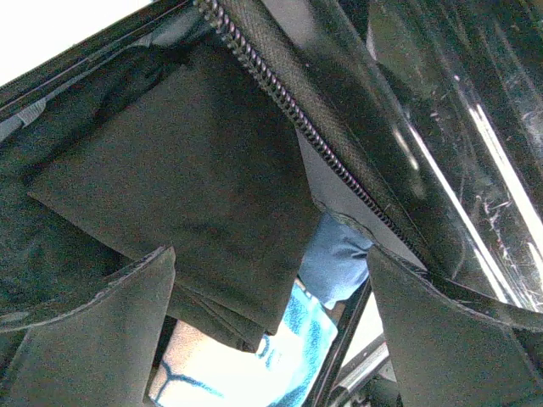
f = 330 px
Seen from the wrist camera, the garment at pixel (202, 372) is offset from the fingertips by 5.6 cm to the left.
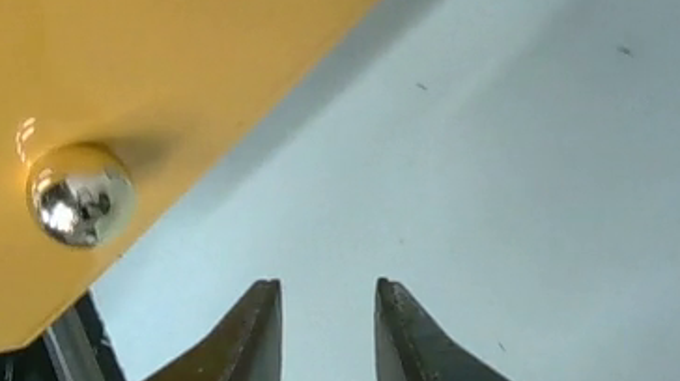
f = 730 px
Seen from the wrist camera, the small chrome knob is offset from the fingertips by 5.3 cm to the left.
